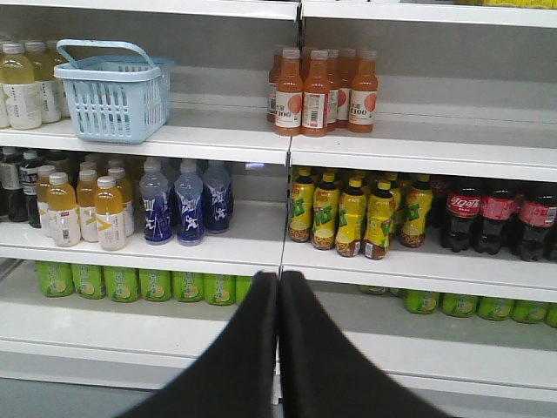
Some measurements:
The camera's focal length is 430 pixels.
- Give me a length estimate for the yellow bottle seen at (x=63, y=206). Reply in plain English.
- Along its longest axis, the yellow bottle seen at (x=63, y=206) measures 7.2 in.
- Please compute the straight-line distance between the coke seen at (x=463, y=199) and the basket seen at (x=117, y=93). Reply in plain English.
- In the real scene, the coke seen at (x=463, y=199) and the basket seen at (x=117, y=93) are separated by 33.6 in, point to point.
